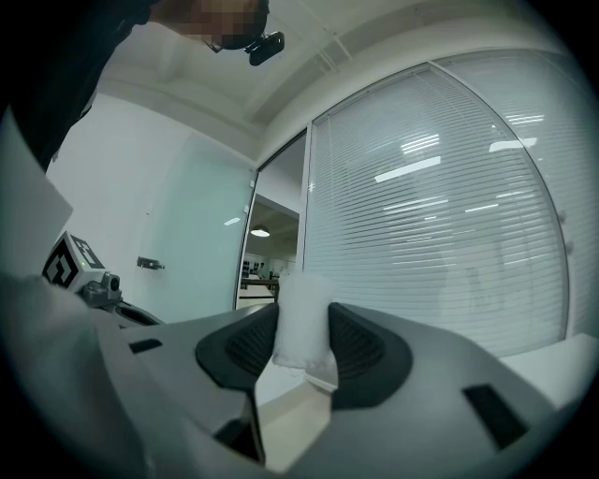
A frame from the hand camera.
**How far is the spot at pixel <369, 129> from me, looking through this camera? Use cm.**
approximately 60.6cm

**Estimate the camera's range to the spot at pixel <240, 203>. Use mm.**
approximately 1399mm

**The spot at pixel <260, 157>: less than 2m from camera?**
yes

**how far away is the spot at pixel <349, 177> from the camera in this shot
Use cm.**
approximately 63.3cm

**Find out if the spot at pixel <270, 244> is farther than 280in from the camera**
no

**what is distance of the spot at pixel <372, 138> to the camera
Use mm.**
approximately 578mm

